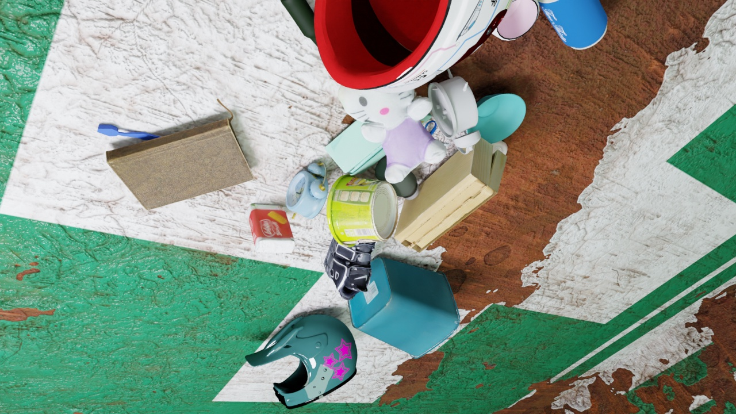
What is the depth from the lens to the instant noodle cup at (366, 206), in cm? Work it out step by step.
Edges: (326, 210), (398, 210)
Real size across the line of sight ≈ 14.2 cm
Size in the image = 398 − 326 = 72 px
Focal length ≈ 530 px
Distance from the camera = focal length × real size / size in the image = 530 × 14.2 / 72 = 104.5 cm
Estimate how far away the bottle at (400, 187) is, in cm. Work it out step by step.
Edges: (378, 161), (417, 194)
Real size across the line of sight ≈ 10.7 cm
Size in the image = √((417 − 378)² + (194 − 161)²) = 51 px
Distance from the camera = focal length × real size / size in the image = 530 × 10.7 / 51 = 111.2 cm
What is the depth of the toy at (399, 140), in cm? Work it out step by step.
Edges: (342, 86), (400, 181)
Real size across the line of sight ≈ 19.2 cm
Size in the image = √((400 − 342)² + (181 − 86)²) = 111 px
Distance from the camera = focal length × real size / size in the image = 530 × 19.2 / 111 = 91.7 cm
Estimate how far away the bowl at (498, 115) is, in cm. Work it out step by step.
Edges: (478, 113), (525, 113)
Real size across the line of sight ≈ 9.3 cm
Size in the image = 525 − 478 = 47 px
Distance from the camera = focal length × real size / size in the image = 530 × 9.3 / 47 = 104.9 cm
